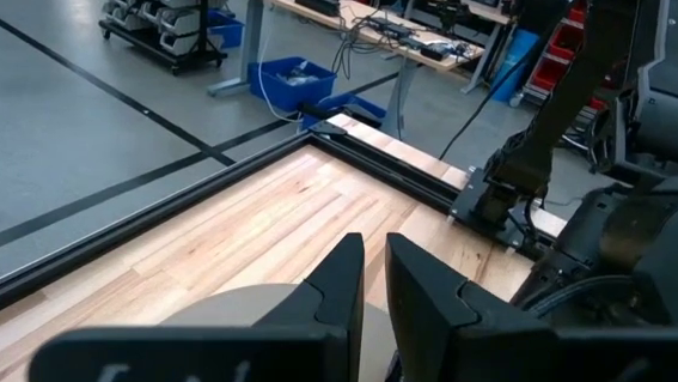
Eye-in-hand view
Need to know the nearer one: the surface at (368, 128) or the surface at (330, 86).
surface at (368, 128)

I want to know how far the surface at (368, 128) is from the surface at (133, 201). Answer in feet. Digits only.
4.3

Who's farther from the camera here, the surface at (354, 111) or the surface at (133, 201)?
surface at (354, 111)

